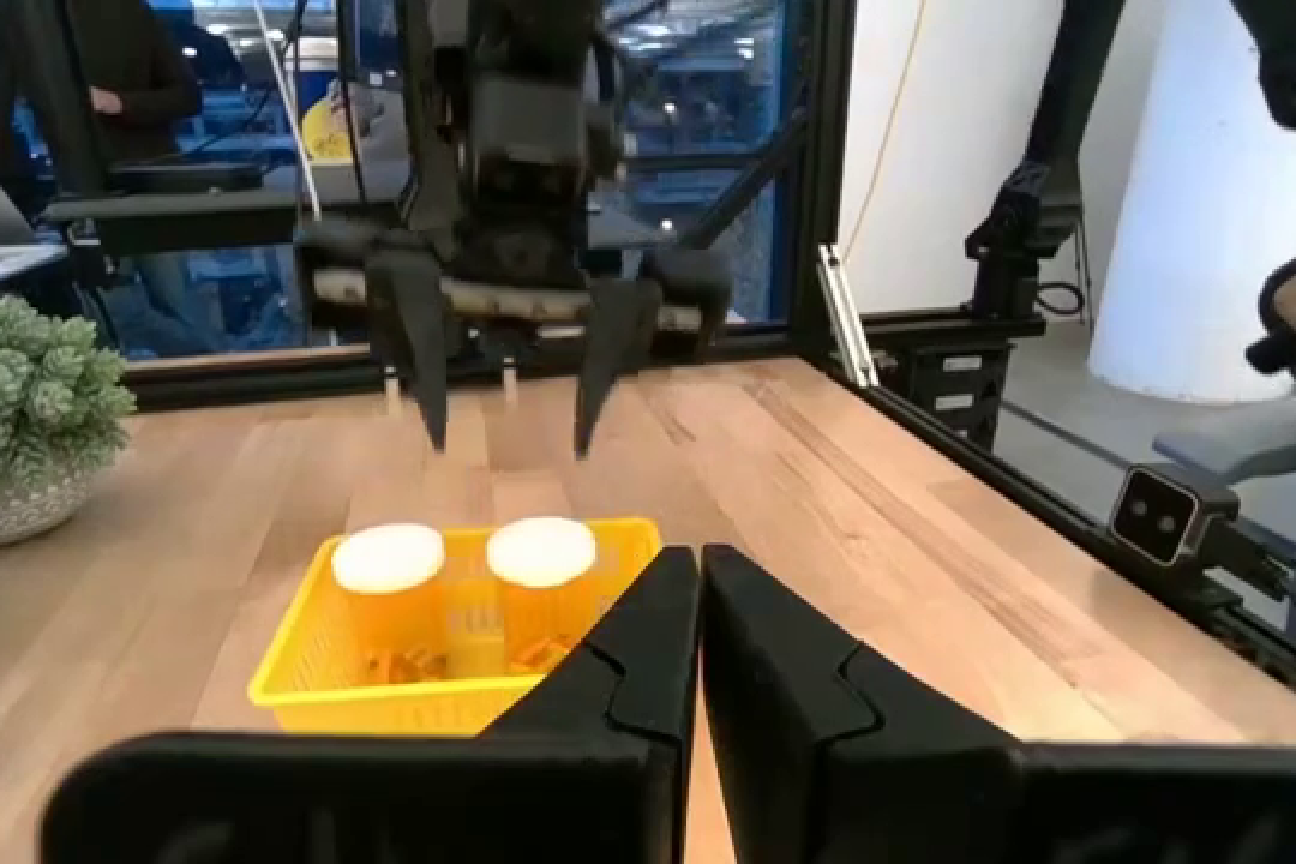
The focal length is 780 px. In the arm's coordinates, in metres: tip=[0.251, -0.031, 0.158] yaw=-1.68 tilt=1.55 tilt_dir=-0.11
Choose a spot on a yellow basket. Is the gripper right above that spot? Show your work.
Yellow basket: at (404, 711)
Going straight down, the gripper lands: below the image
Gap right in the image ≈ -0.086 m
Gap up in the image ≈ 0.114 m
Image right, in the arm's axes = (cos(yaw), sin(yaw)) = (cos(-1.68), sin(-1.68)) = (-0.109, -0.994)
Image up, in the arm's axes = (-sin(yaw), cos(yaw)) = (0.994, -0.109)
Move = gap right · image right + gap up · image up = -0.086 · (-0.109, -0.994) + 0.114 · (0.994, -0.109) = (0.123, 0.073) m
Goal = tip + move = (0.251, -0.031) + (0.123, 0.073) = (0.374, 0.042) m
Distance to move = √(0.123² + 0.073²) = 0.143 m
Lined up (within 0.02 m)? 0.143 ≥ 0.02, so no
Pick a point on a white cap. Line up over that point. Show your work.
White cap: at (387, 560)
Going straight down, the gripper lands: below the image
Gap right in the image ≈ -0.109 m
Gap up in the image ≈ 0.183 m
Image right, in the arm's axes = (cos(yaw), sin(yaw)) = (cos(-1.68), sin(-1.68)) = (-0.109, -0.994)
Image up, in the arm's axes = (-sin(yaw), cos(yaw)) = (0.994, -0.109)
Move = gap right · image right + gap up · image up = -0.109 · (-0.109, -0.994) + 0.183 · (0.994, -0.109) = (0.194, 0.088) m
Goal = tip + move = (0.251, -0.031) + (0.194, 0.088) = (0.445, 0.057) m
Distance to move = √(0.194² + 0.088²) = 0.213 m
Already lined up (within 0.02 m)? 0.213 ≥ 0.02, so no
